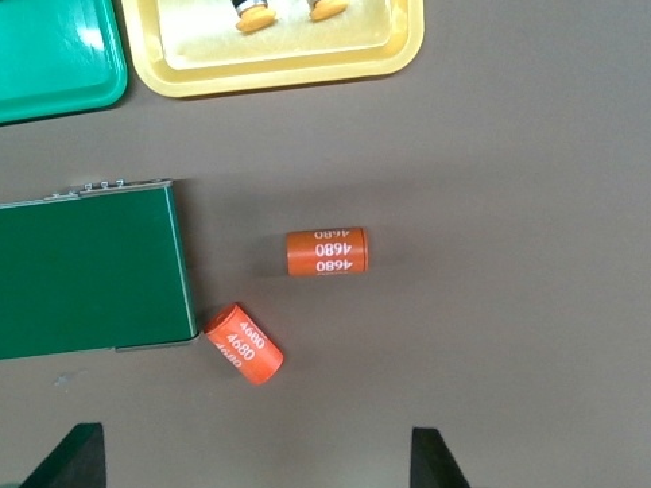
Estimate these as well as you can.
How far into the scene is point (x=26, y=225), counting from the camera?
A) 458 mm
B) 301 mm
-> A) 458 mm
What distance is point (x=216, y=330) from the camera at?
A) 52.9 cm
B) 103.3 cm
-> A) 52.9 cm
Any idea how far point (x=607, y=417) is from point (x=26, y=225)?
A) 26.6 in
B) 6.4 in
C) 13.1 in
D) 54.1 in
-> A) 26.6 in
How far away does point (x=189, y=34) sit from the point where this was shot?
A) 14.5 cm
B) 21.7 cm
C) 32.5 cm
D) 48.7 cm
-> D) 48.7 cm
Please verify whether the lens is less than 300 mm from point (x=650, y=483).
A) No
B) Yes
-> A) No
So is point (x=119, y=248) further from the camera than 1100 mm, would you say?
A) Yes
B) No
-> B) No
